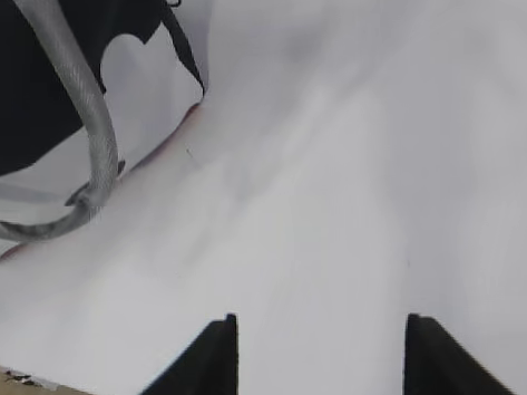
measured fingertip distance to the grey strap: 227 millimetres.
